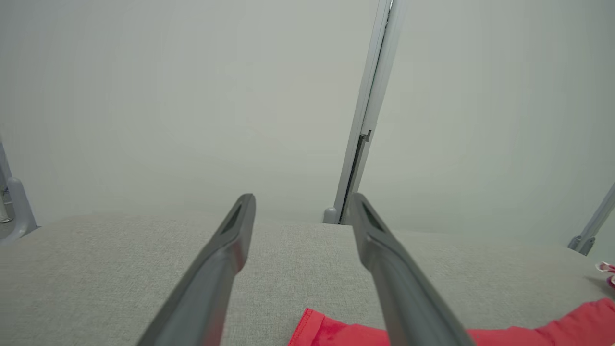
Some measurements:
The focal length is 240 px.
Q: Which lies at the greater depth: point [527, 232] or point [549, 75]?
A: point [527, 232]
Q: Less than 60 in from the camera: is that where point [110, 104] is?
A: yes
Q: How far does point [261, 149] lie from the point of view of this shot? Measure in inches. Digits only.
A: 27.0
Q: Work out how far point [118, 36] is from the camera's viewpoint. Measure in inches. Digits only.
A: 21.4
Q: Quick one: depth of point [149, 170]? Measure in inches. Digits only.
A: 26.8
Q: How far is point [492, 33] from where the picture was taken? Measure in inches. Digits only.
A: 23.6
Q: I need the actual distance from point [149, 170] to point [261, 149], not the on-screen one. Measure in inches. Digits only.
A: 13.2
